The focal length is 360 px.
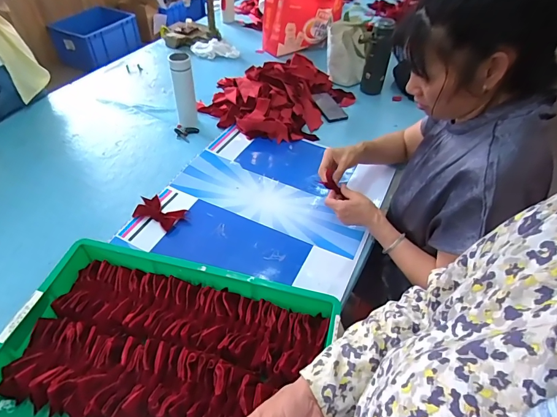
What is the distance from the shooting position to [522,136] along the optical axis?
611 millimetres

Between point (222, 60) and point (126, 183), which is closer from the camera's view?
point (126, 183)

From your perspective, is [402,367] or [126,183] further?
[126,183]

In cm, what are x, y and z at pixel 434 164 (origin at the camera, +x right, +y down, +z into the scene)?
(32.3, -9.2, 75.7)

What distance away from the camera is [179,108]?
3.842ft

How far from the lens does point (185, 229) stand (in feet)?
2.932

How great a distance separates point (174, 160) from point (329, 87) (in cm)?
67.9

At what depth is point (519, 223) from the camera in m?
0.287

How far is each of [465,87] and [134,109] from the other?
1.056 m

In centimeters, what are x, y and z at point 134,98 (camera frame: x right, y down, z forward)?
(-52.6, -39.9, 130.8)

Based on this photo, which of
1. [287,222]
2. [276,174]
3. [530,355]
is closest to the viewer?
[530,355]

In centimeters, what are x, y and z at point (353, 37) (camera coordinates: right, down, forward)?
(28.4, -65.7, 139.1)

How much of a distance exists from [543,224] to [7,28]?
58.68 inches

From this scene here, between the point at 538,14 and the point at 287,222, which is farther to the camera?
the point at 287,222

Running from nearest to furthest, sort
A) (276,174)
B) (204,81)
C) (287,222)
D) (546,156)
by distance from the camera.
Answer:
(546,156) < (287,222) < (276,174) < (204,81)

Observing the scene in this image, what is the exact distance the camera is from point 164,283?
2.401 feet

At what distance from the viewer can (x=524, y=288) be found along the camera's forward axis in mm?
246

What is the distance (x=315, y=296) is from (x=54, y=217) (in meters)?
0.683

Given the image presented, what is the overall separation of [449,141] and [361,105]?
2.176ft

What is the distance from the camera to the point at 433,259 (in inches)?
30.18

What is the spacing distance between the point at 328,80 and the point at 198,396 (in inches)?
46.37

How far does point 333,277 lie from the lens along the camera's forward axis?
807mm

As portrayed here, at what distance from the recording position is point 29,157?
1.055m
